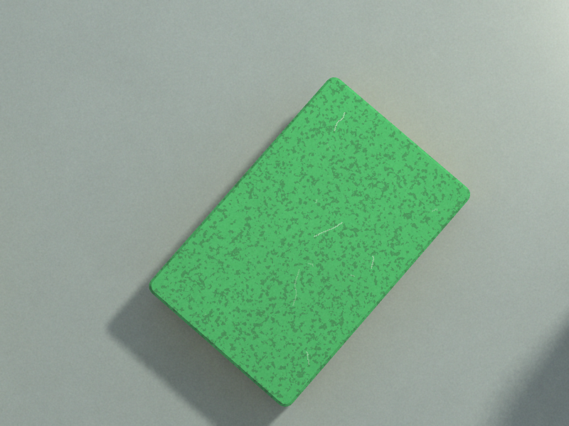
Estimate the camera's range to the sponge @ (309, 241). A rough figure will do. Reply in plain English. It's about 24 in away.
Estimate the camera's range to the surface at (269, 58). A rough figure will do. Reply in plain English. It's about 26 in away.
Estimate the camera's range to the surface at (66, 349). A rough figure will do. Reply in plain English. It's about 25 in away.
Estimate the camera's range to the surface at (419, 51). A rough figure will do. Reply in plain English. It's about 26 in away.
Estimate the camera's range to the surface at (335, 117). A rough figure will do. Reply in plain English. It's about 24 in away.
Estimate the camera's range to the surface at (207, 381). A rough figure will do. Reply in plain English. It's about 25 in away.
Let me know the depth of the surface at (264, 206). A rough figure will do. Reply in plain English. Roughly 24 in from the viewpoint.
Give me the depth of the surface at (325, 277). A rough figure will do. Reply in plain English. Maybe 24 in.
